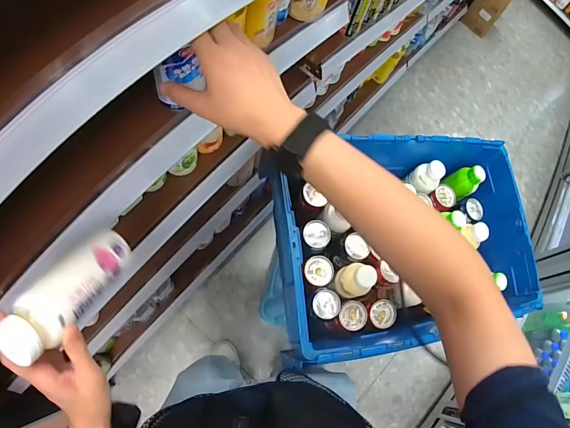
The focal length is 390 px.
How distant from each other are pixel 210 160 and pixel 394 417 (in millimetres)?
1204

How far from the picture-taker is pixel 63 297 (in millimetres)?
268

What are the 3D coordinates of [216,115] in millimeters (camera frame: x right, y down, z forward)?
(-59, -86, 324)

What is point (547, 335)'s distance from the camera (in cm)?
118.2

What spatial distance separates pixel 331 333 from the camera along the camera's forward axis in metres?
0.755

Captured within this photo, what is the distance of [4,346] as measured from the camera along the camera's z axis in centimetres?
22.0

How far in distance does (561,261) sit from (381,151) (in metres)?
1.005

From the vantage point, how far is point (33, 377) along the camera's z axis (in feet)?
0.801

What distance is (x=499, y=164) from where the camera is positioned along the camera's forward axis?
848 mm

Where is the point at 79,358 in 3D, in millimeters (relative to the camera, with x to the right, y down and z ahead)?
(-169, 121, 271)

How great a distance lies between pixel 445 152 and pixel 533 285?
38.4 centimetres

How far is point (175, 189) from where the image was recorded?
0.679m

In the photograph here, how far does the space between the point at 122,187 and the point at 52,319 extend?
0.648 ft

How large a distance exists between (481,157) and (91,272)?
0.854 m

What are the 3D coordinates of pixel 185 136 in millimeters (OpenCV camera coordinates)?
(-125, -98, 466)

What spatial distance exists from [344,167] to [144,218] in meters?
0.454

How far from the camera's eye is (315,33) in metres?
0.588

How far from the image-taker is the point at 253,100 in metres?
0.315
